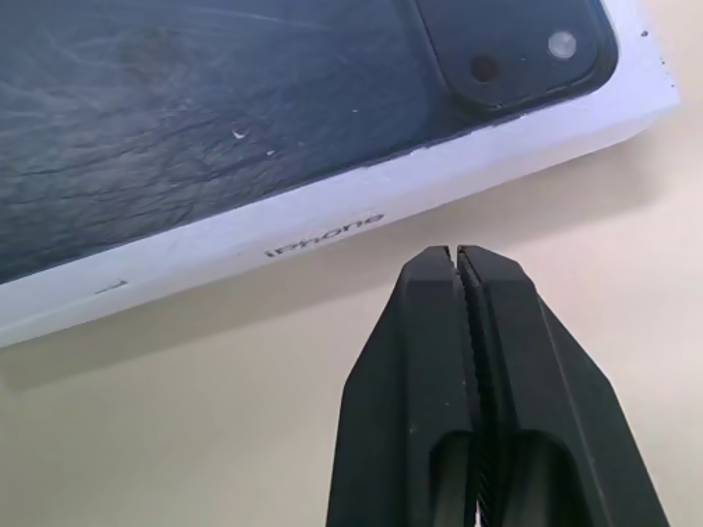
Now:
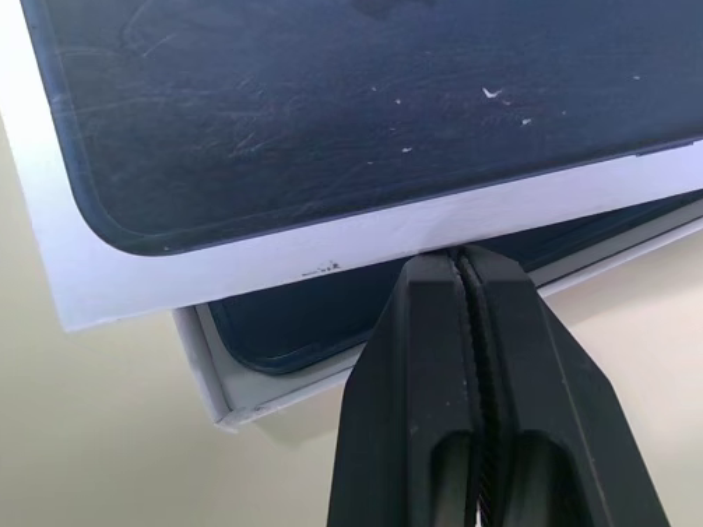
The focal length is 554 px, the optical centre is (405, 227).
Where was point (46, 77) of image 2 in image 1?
out of view
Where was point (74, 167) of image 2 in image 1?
out of view
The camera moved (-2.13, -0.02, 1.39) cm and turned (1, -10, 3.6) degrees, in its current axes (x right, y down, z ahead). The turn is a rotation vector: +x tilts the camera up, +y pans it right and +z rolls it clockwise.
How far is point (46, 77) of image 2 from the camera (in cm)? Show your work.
Same point in image 1: out of view, so can't triangulate
Depth by eye ≈ 8.3 cm
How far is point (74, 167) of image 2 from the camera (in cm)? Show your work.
Same point in image 1: out of view, so can't triangulate
Depth by eye ≈ 8.3 cm
